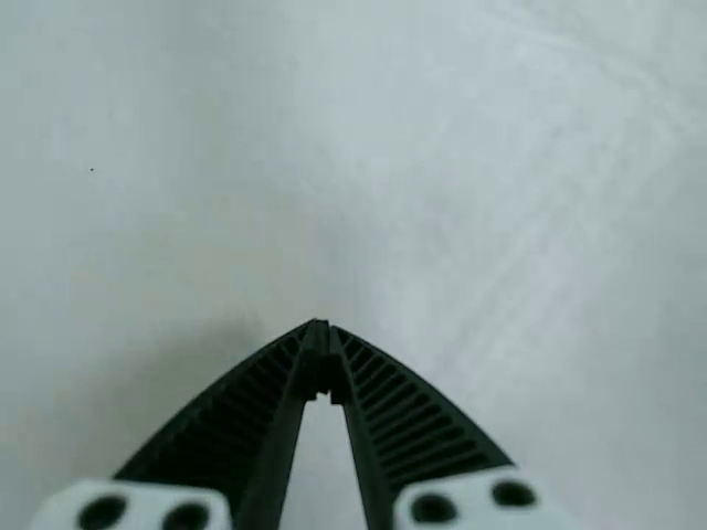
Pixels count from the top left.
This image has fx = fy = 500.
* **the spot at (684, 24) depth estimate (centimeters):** 16.3
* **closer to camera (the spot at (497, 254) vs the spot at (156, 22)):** spot at (497, 254)
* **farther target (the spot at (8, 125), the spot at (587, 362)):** spot at (8, 125)
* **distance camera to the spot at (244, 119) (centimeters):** 16.8
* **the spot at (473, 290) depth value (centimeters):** 15.2
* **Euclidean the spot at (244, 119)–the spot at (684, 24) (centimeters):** 14.9
